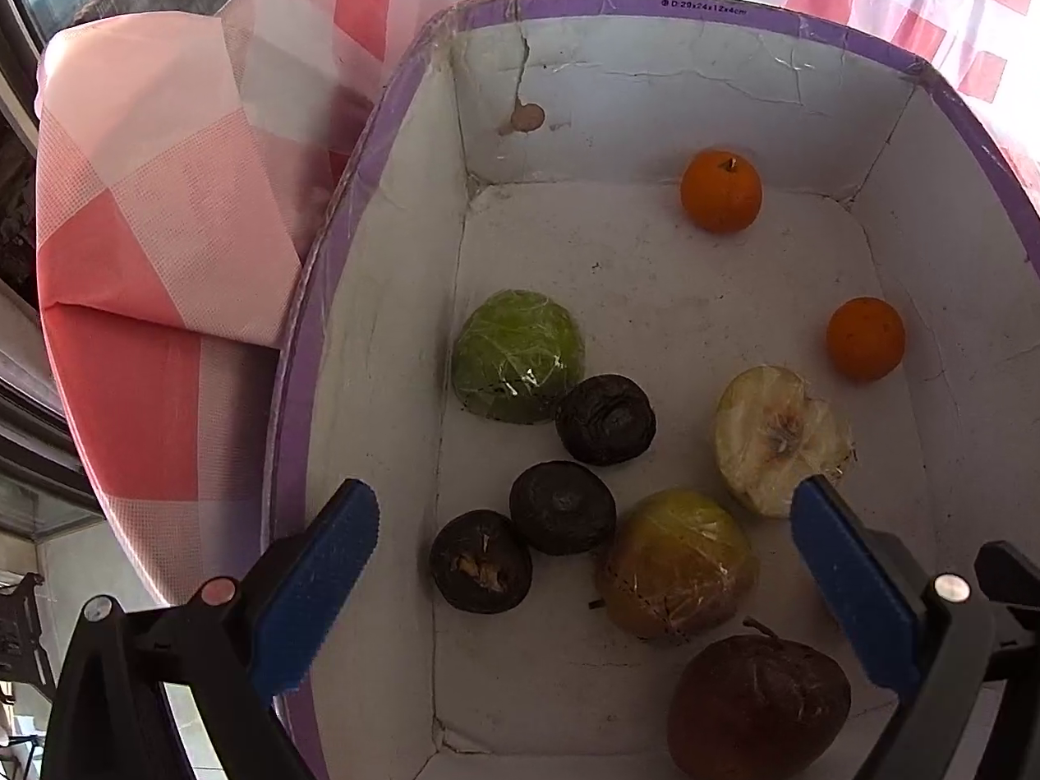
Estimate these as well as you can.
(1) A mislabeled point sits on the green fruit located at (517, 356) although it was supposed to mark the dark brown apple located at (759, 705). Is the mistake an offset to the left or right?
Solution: left
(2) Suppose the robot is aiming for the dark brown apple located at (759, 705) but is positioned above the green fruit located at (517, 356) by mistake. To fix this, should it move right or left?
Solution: right
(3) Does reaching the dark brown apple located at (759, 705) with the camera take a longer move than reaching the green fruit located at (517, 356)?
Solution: no
